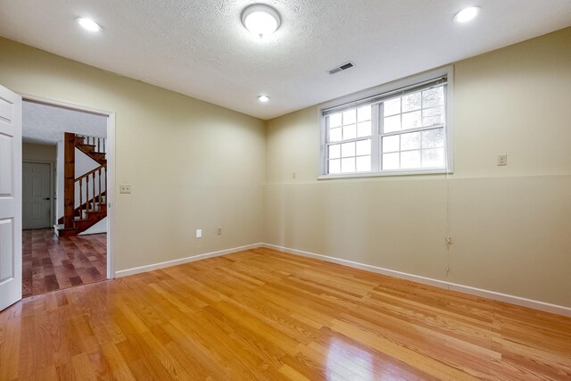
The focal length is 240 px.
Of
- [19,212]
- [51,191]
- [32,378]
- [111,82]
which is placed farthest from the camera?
[51,191]

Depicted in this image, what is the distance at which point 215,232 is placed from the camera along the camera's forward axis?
160 inches

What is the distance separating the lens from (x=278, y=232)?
15.0ft

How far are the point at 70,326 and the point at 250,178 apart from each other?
320 centimetres

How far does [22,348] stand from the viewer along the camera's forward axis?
1.63 metres

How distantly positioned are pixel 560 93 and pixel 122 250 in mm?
4931

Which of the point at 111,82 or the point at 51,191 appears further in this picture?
the point at 51,191

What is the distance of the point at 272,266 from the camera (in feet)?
11.6

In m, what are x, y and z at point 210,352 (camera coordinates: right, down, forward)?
(-0.51, 1.09, 1.61)

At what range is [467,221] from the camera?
258cm

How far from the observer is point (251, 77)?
308 cm

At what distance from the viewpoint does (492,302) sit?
2.36 meters

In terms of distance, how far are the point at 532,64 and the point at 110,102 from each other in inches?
181

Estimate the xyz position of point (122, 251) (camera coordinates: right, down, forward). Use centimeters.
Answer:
(-207, 77, 304)

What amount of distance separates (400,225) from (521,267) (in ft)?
3.75

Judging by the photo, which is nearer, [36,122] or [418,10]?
[418,10]

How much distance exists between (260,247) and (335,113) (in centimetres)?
286

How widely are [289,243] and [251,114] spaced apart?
8.34 ft

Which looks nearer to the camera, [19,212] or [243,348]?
[243,348]

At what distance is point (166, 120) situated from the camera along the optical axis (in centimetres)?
348

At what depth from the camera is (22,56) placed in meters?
2.41

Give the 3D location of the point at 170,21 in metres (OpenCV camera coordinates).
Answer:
(-1.00, -1.47, 2.08)

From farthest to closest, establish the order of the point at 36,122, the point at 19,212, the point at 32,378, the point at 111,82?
the point at 36,122, the point at 111,82, the point at 19,212, the point at 32,378
